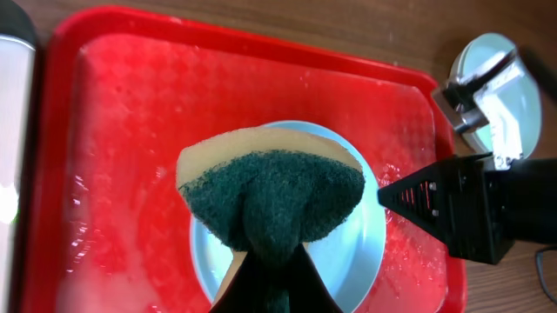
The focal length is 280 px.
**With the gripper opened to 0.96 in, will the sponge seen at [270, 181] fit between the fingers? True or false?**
False

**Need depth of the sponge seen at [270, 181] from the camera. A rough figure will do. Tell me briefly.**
Roughly 3 in from the viewpoint.

